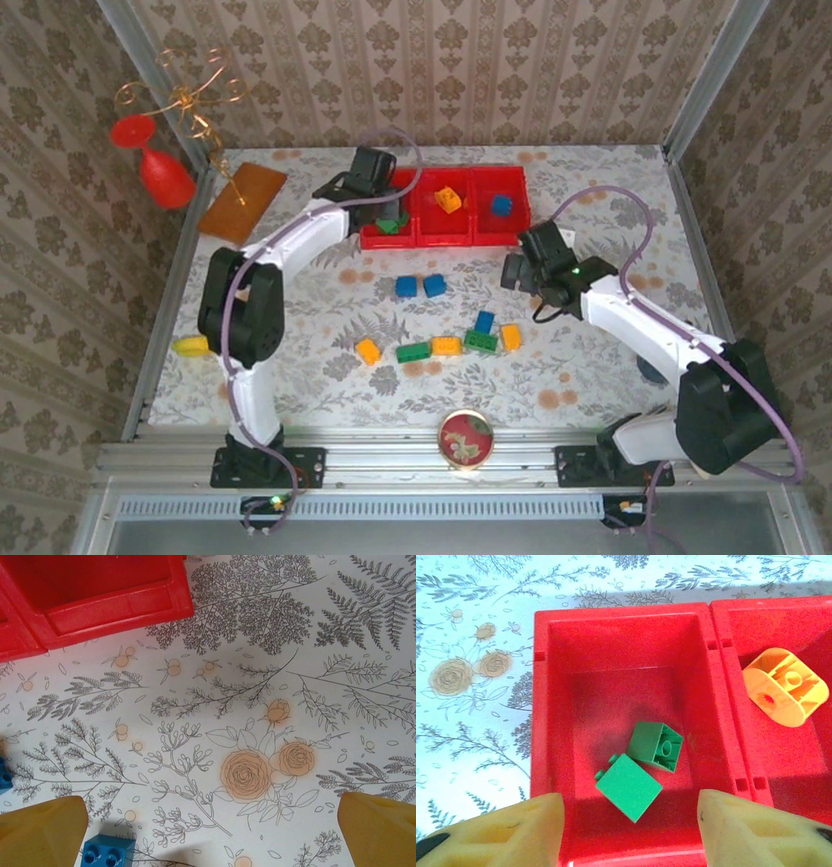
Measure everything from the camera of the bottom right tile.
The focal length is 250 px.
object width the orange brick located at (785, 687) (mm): 63
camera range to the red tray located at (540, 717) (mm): 148
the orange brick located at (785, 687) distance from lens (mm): 201
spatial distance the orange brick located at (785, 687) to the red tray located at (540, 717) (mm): 187
